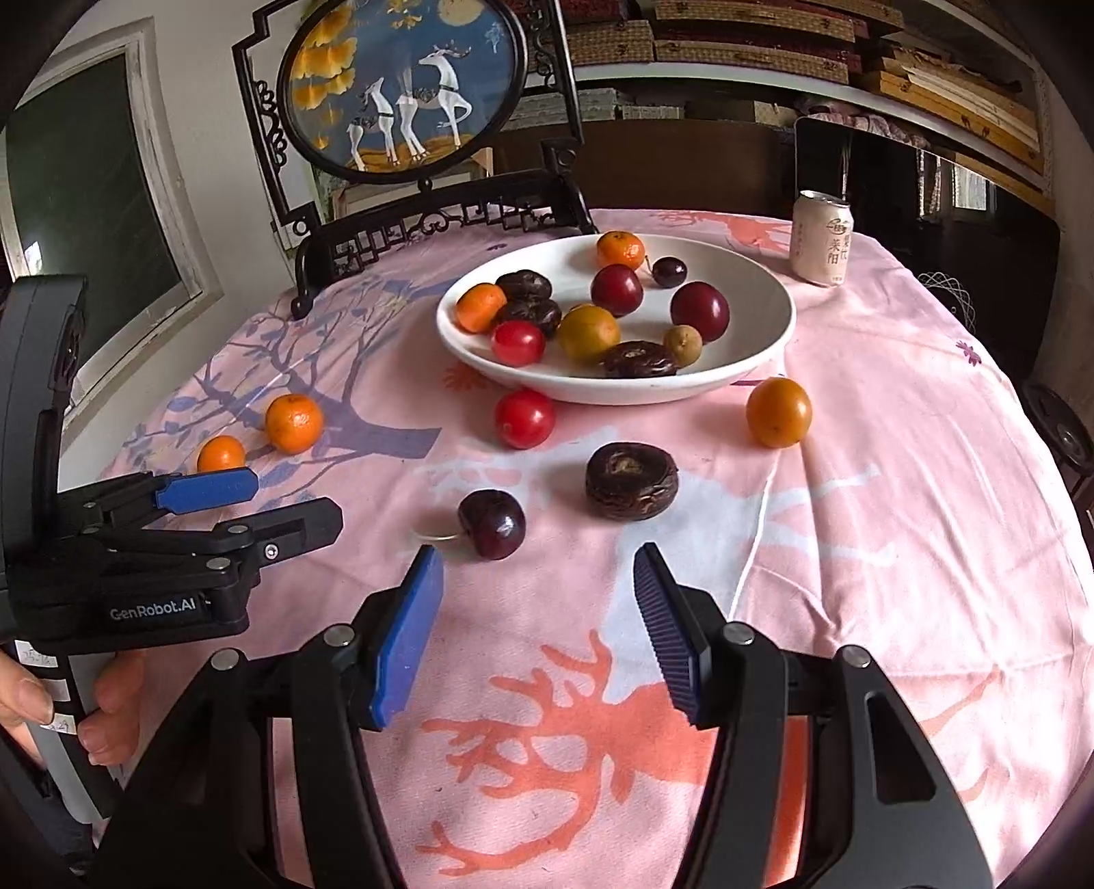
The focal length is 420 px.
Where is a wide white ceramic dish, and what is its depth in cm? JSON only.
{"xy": [777, 301], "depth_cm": 25.2}
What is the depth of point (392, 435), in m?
0.248
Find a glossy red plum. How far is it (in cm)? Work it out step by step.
Pixel: (524, 418)
Edge pixels: (495, 428), (554, 409)
Apparent span = √((554 - 495)² + (428 - 409)²) = 62 px
True span ≈ 3.2 cm
Depth = focal length · true span / apparent span = 420 · 3.2 / 62 = 21.7 cm
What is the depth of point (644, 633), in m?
0.145
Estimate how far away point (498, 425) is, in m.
0.219
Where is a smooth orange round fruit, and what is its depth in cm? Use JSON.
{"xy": [778, 411], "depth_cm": 18.4}
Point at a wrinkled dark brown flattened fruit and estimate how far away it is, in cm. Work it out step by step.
Pixel: (632, 480)
Edge pixels: (585, 481), (678, 481)
Apparent span = 678 - 585 = 93 px
True span ≈ 4.0 cm
Depth = focal length · true span / apparent span = 420 · 4.0 / 93 = 18.1 cm
